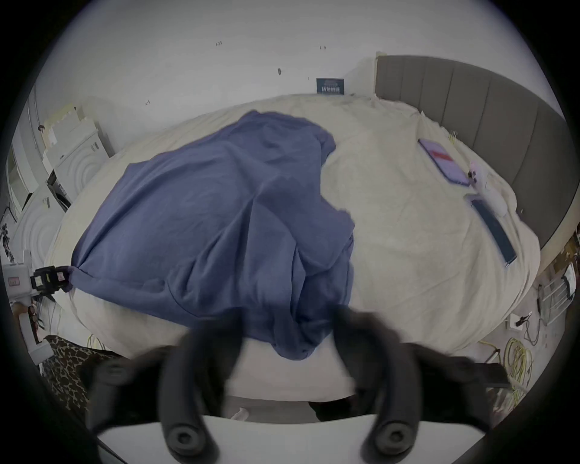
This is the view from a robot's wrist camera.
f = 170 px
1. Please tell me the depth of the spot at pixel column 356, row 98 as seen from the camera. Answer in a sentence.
In this image, the depth of the spot at pixel column 356, row 98 is roughly 66 cm.
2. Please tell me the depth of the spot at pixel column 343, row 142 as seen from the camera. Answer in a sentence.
In this image, the depth of the spot at pixel column 343, row 142 is roughly 31 cm.
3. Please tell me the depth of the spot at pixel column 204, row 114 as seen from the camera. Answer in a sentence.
In this image, the depth of the spot at pixel column 204, row 114 is roughly 88 cm.
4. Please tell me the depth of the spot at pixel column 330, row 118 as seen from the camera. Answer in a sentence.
In this image, the depth of the spot at pixel column 330, row 118 is roughly 41 cm.
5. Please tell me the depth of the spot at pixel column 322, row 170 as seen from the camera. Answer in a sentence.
In this image, the depth of the spot at pixel column 322, row 170 is roughly 26 cm.
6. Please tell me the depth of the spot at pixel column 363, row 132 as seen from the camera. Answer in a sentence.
In this image, the depth of the spot at pixel column 363, row 132 is roughly 33 cm.
